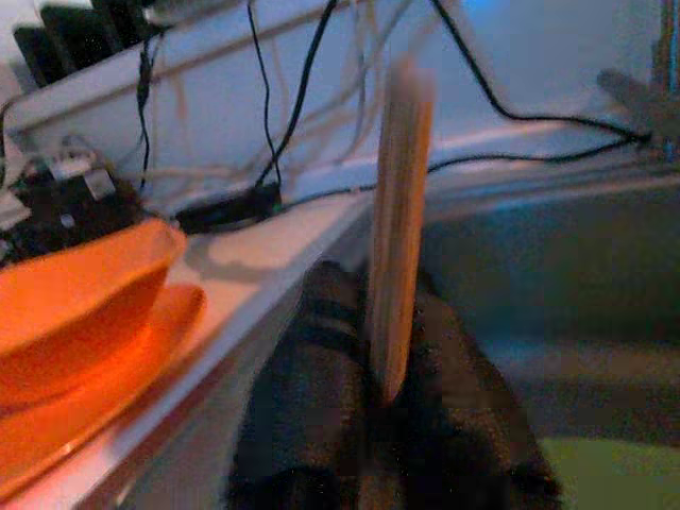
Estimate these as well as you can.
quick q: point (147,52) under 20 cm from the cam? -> no
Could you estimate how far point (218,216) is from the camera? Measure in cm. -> 51.8 cm
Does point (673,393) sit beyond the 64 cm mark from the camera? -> no
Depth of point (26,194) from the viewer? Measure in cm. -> 60.7 cm
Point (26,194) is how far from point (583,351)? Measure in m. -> 0.725 m
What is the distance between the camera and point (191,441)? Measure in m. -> 0.189 m
